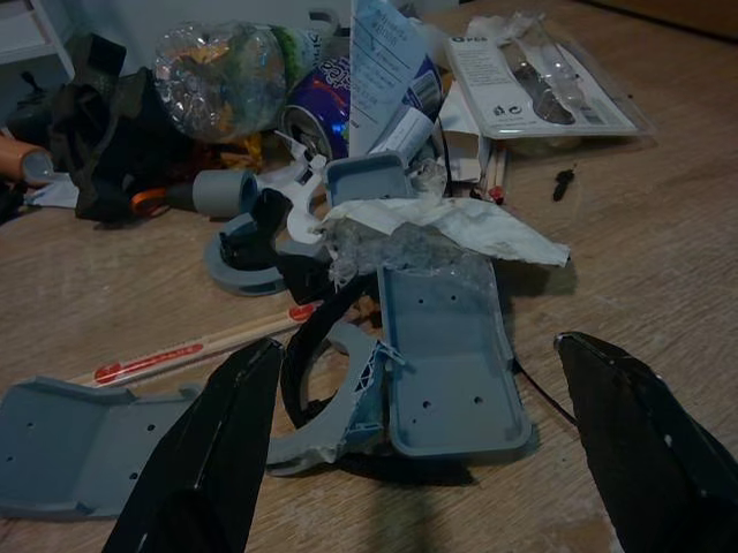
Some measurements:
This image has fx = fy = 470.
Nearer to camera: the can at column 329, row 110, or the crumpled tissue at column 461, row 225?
The crumpled tissue.
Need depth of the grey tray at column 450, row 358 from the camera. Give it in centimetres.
19.5 centimetres.
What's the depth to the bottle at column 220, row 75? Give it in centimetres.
26.3 centimetres.
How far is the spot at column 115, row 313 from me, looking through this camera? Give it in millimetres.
251 millimetres.
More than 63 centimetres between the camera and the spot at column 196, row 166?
No.
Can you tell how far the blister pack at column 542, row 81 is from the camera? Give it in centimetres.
34.2 centimetres.
